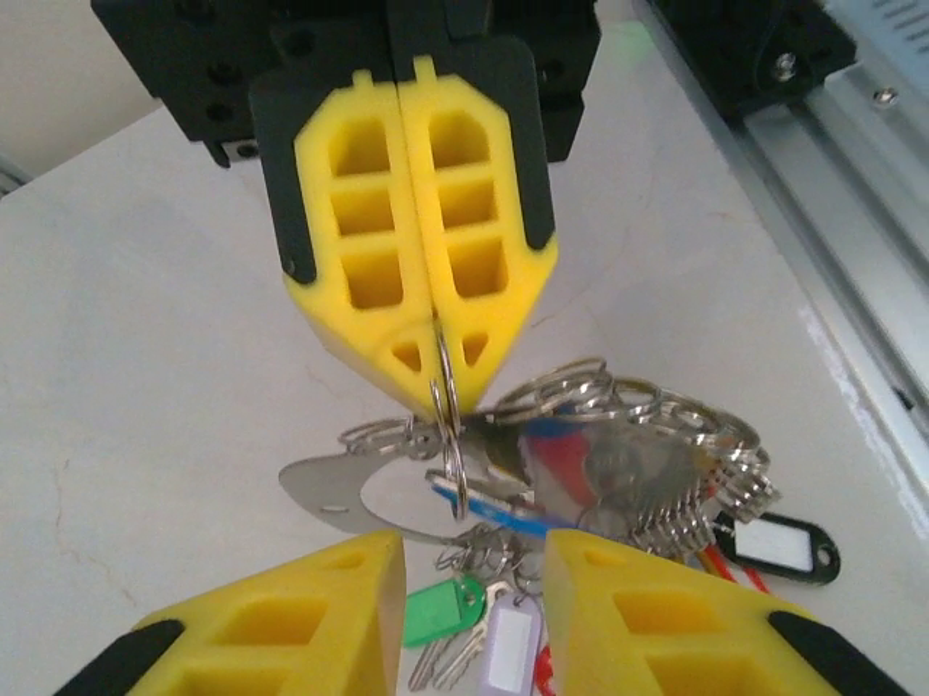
If a cover slid in from the right edge of the image, would the white tag at (x=508, y=645) be hidden before or after the black-framed tag at (x=784, y=548)?
after
Suppose the black-framed tag at (x=784, y=548) gets flicked horizontally so it crosses the whole picture before leaving. Does it go left or right?
left
